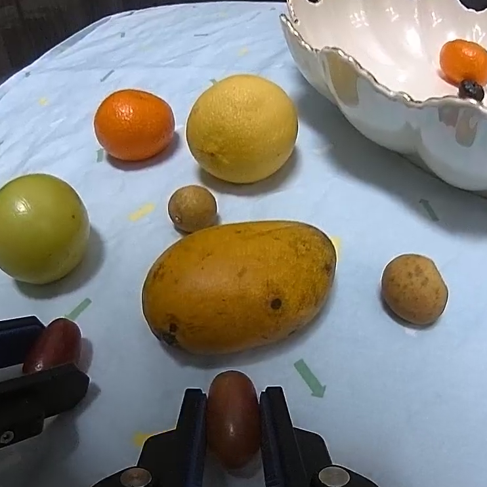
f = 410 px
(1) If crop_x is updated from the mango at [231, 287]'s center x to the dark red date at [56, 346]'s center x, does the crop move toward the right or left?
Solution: left
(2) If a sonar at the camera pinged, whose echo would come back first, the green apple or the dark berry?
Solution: the green apple
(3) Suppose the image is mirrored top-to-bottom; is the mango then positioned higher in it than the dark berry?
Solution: yes
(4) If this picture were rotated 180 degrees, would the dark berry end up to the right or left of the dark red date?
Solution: left
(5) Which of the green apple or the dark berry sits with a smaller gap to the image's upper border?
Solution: the dark berry
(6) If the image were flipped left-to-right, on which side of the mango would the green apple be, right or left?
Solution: right
